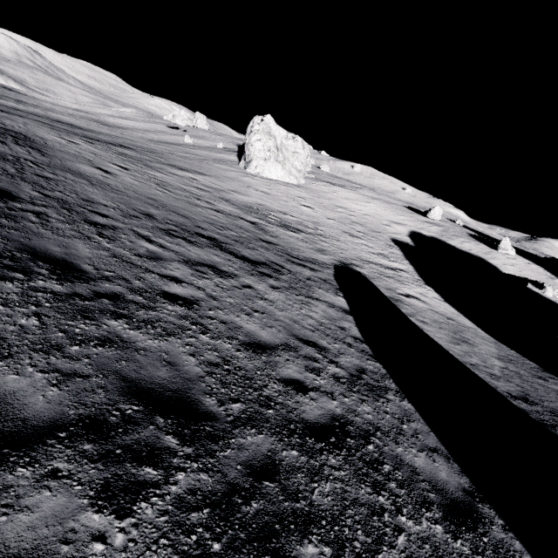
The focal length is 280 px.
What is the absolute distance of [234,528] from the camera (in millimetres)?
2672

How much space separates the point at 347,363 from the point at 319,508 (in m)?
4.05

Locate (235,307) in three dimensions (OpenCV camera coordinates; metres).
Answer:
(-1.12, 0.73, 7.22)

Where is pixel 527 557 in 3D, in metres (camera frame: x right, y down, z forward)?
(3.36, 3.76, 3.77)

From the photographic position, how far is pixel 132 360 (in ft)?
13.4

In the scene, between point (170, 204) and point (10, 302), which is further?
point (170, 204)

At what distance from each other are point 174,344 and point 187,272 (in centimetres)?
342

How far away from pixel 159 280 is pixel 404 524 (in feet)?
20.9

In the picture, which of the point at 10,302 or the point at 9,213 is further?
the point at 9,213

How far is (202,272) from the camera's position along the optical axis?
8344 mm

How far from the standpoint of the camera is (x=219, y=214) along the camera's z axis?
1622 centimetres

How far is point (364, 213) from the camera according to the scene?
3297cm

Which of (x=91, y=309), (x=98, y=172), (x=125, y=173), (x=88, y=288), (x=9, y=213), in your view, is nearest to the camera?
(x=91, y=309)

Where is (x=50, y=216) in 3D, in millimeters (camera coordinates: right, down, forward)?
(-6031, -1643, 7352)

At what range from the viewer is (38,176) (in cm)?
986

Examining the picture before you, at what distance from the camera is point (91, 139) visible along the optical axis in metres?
23.5

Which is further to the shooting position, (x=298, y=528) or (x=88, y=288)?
(x=88, y=288)

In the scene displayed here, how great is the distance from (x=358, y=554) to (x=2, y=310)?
5368 millimetres

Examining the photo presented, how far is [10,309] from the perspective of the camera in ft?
13.0

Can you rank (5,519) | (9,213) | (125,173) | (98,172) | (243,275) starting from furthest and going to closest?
(125,173), (98,172), (243,275), (9,213), (5,519)

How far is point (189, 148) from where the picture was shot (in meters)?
47.9

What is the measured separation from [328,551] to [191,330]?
12.8ft

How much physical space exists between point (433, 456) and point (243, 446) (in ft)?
11.9
